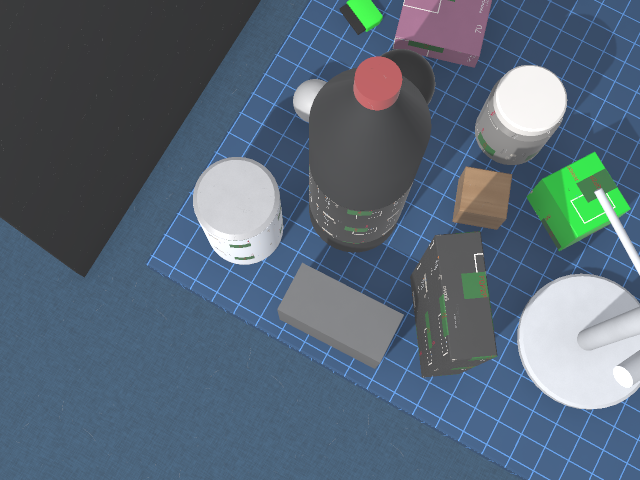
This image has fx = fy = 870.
**Question:** depth of the point at <129, 447>
**Answer:** about 63.9 inches

**Question:** depth of the point at <382, 72>
**Answer:** about 21.5 inches

**Question:** depth of the cube seen at <482, 198>
**Answer:** about 31.8 inches

**Question:** depth of the plug seen at <361, 15>
**Answer:** about 34.9 inches

**Question:** depth of the can seen at <239, 209>
**Answer:** about 28.9 inches

**Question:** depth of the jar seen at <521, 114>
**Answer:** about 30.4 inches

**Question:** Please identify which of the point at <16, 345> and the point at <527, 444> is nearest the camera.
**Answer:** the point at <527, 444>

